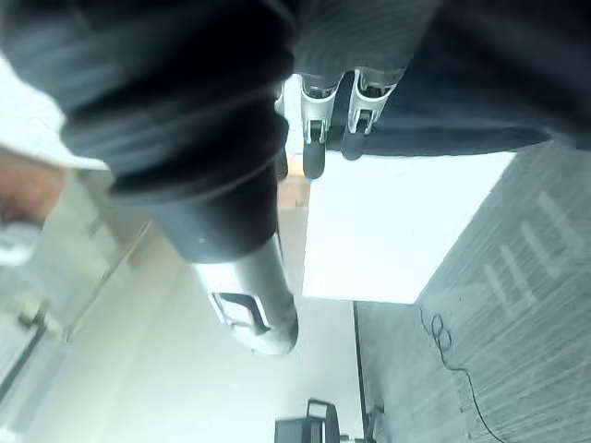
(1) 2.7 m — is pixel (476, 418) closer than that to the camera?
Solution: Yep
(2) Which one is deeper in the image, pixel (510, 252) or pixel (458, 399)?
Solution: Pixel (458, 399)
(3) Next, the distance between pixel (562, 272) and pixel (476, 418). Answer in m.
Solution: Around 0.70 m
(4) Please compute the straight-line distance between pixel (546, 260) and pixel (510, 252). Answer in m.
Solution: Around 0.16 m
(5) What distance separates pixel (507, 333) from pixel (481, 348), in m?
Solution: Around 0.18 m
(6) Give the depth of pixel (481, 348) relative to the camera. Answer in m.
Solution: Around 1.12 m
